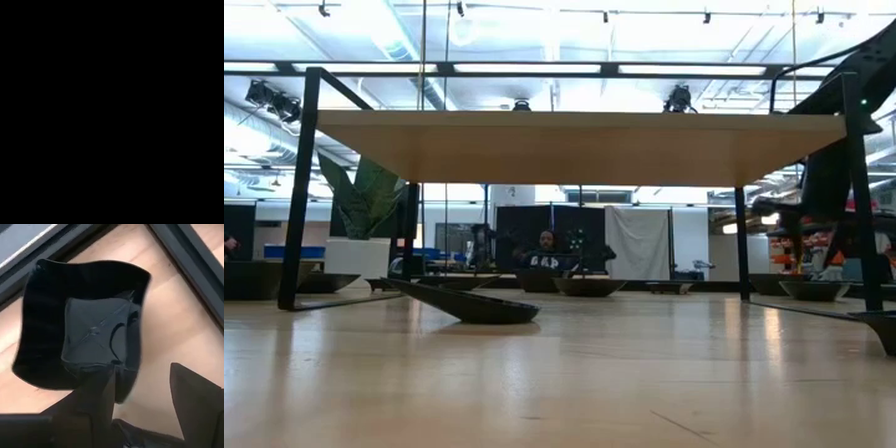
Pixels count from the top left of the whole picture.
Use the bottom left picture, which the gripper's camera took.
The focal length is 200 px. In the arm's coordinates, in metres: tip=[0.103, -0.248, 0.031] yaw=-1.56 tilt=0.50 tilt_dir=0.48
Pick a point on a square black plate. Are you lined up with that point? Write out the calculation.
Square black plate: at (84, 324)
Spot straight below the gripper: (153, 367)
Gap right in the picture ≈ -0.055 m
Gap up in the picture ≈ 0.034 m
Picture right, in the arm's axes = (cos(yaw), sin(yaw)) = (cos(-1.56), sin(-1.56)) = (0.011, -1.000)
Picture up, in the arm's axes = (-sin(yaw), cos(yaw)) = (1.000, 0.011)
Move = gap right · picture right + gap up · picture up = -0.055 · (0.011, -1.000) + 0.034 · (1.000, 0.011) = (0.033, 0.055) m
New position = tip + move = (0.103, -0.248) + (0.033, 0.055) = (0.136, -0.193) m
Length of the move = √(0.033² + 0.055²) = 0.064 m
Lined up (within 0.02 m)? 0.064 ≥ 0.02, so no
